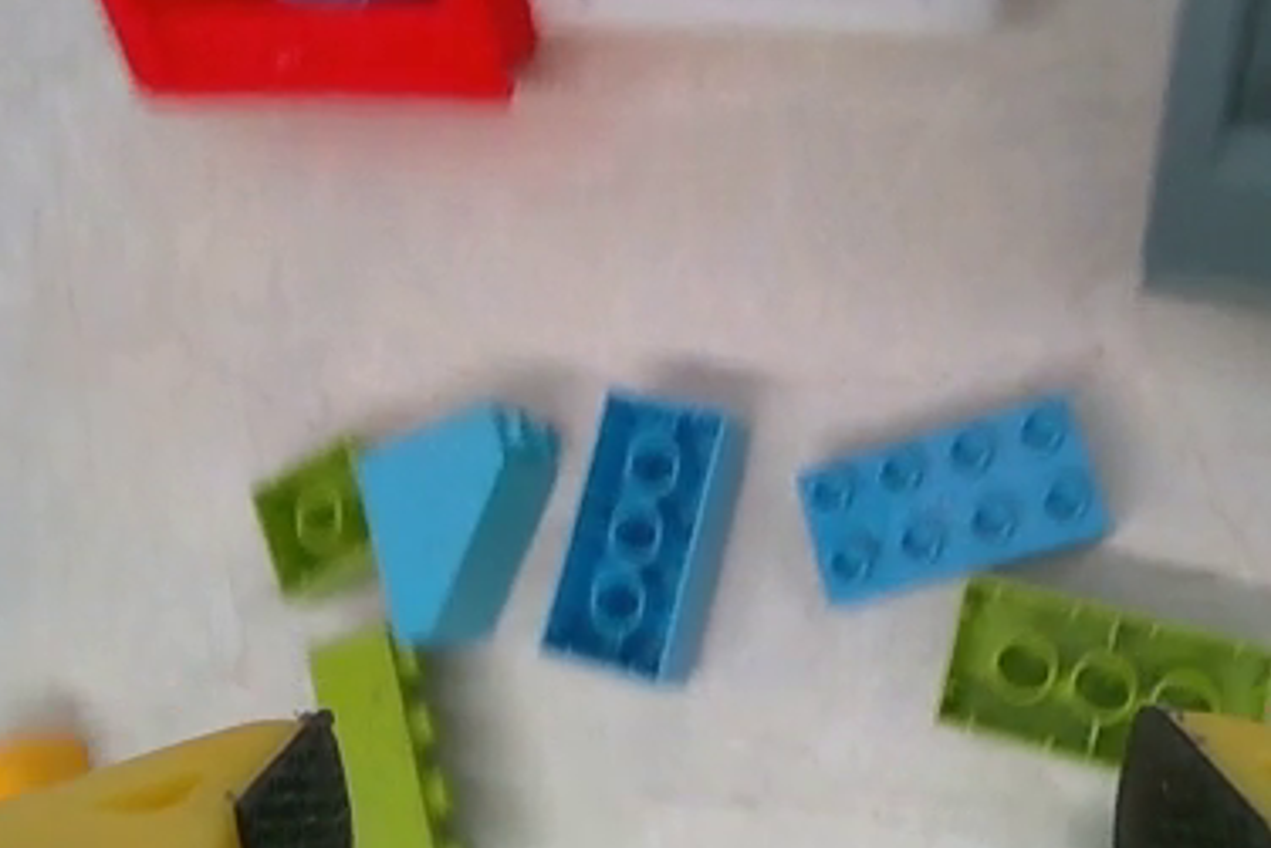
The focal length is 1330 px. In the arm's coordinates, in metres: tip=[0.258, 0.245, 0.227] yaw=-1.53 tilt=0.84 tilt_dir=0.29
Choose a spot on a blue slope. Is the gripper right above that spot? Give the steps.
Blue slope: pixel (447, 515)
Spot straight below the gripper: (998, 769)
Offset right in the picture ≈ -0.121 m
Offset up in the picture ≈ 0.058 m
Picture right, in the arm's axes = (cos(yaw), sin(yaw)) = (cos(-1.53), sin(-1.53)) = (0.041, -0.999)
Picture up, in the arm's axes = (-sin(yaw), cos(yaw)) = (0.999, 0.041)
Move = offset right × picture right + offset up × picture up = -0.121 × (0.041, -0.999) + 0.058 × (0.999, 0.041) = (0.053, 0.123) m
New position = tip + move = (0.258, 0.245) + (0.053, 0.123) = (0.311, 0.368) m
Distance to move = √(0.053² + 0.123²) = 0.134 m
Lined up (within 0.02 m)? 0.134 ≥ 0.02, so no
